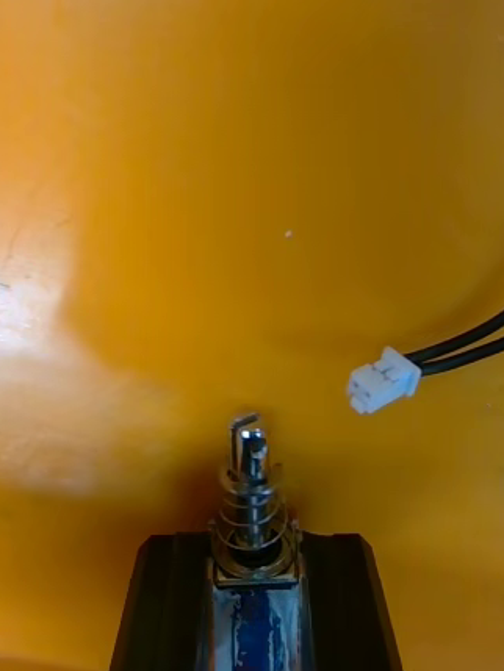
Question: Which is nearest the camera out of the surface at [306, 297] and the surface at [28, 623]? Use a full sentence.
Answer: Out of the surface at [306, 297] and the surface at [28, 623], closest to the camera is the surface at [306, 297].

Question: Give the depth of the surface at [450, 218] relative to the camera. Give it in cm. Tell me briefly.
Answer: The surface at [450, 218] sits 7.5 cm from the camera.

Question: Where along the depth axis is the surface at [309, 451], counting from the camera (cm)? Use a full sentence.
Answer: The picture puts the surface at [309, 451] at a depth of 9.8 cm.

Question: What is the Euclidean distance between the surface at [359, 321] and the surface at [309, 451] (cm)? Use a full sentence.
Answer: As the crow flies, the surface at [359, 321] to the surface at [309, 451] is 2.5 cm.

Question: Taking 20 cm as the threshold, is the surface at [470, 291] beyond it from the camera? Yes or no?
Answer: No

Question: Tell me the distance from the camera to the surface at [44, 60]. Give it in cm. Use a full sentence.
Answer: The estimated depth of the surface at [44, 60] from the camera is 6.5 cm.

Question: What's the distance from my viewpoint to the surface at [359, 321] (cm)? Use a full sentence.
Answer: From the viewpoint of this photo, the surface at [359, 321] is 8.4 cm away.

